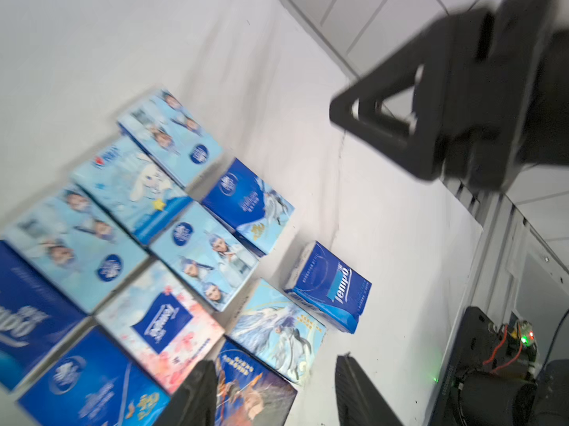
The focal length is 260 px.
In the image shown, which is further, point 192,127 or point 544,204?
point 544,204

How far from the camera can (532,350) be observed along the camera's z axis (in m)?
0.361

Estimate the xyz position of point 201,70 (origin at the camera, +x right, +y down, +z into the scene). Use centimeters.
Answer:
(-8.3, -13.3, 26.3)

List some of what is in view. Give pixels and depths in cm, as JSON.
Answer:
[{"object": "pocket tissues", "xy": [164, 247], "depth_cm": 18.6}]

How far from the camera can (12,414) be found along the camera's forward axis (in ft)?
0.496

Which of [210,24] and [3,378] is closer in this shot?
[3,378]

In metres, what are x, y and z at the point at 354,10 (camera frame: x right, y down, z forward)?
(0.092, -0.253, 0.365)

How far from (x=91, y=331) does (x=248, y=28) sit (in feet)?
1.019

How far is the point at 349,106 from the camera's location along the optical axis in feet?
0.429

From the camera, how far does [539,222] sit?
44.2 centimetres

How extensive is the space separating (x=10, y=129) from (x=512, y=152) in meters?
0.294

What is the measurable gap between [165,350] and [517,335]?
1.405ft

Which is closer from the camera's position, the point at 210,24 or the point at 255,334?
the point at 255,334

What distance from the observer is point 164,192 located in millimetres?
195

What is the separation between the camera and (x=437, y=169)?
117 mm

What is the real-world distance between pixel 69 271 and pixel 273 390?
159 millimetres

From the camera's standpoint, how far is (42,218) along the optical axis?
0.511 feet

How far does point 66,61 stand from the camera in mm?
209
